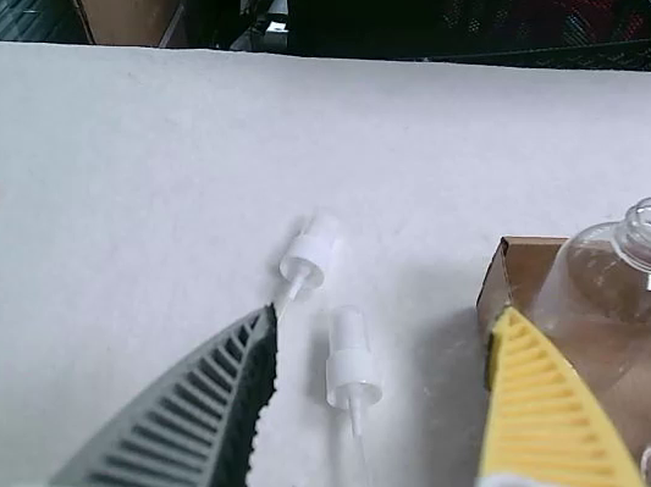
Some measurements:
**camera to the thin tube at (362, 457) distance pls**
The depth at the thin tube at (362, 457) is 21.6 cm.

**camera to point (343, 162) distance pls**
The depth at point (343, 162) is 31.6 cm.

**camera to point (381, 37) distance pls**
The depth at point (381, 37) is 57.2 cm.

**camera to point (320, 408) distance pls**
The depth at point (320, 408) is 22.5 cm.

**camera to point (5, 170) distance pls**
The depth at point (5, 170) is 29.9 cm.

